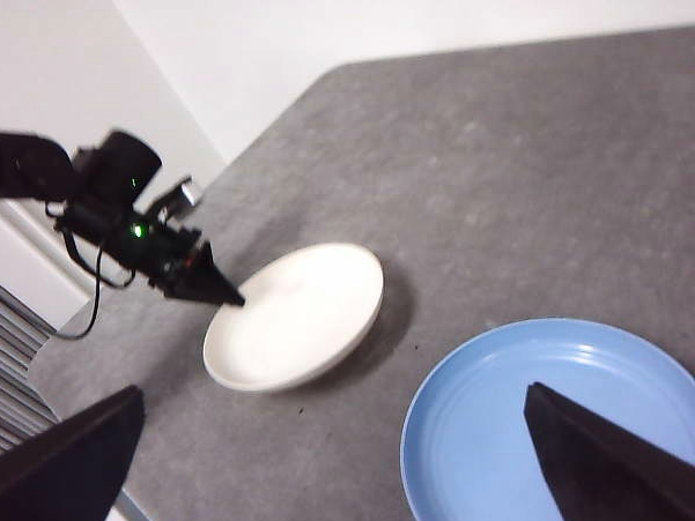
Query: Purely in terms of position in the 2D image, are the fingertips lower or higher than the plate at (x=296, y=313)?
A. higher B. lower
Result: B
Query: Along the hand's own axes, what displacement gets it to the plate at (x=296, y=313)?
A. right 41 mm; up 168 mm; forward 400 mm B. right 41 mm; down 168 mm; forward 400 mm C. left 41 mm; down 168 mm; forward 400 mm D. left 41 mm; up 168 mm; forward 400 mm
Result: C
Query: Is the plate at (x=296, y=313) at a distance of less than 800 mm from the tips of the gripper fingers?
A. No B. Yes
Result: B
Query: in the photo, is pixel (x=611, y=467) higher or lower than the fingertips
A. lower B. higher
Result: A
